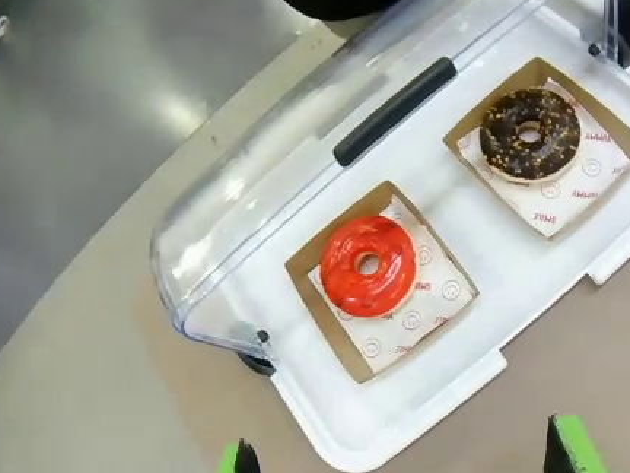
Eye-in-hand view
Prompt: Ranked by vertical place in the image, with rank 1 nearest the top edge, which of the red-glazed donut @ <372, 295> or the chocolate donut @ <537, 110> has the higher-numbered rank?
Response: the red-glazed donut

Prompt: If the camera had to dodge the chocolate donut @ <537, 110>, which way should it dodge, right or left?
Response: left

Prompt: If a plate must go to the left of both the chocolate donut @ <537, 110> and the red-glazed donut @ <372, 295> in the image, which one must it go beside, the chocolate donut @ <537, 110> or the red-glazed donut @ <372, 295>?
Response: the red-glazed donut

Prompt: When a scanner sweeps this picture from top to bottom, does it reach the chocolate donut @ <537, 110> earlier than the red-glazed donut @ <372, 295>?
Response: yes

